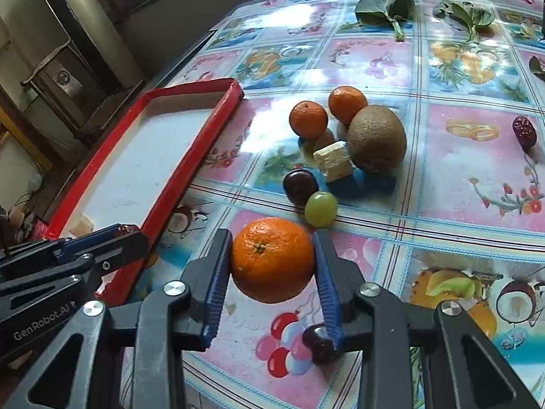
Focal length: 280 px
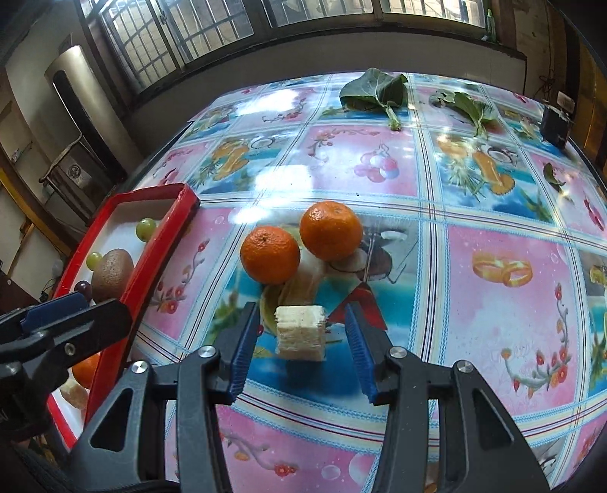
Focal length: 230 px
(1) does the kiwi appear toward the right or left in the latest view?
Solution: left
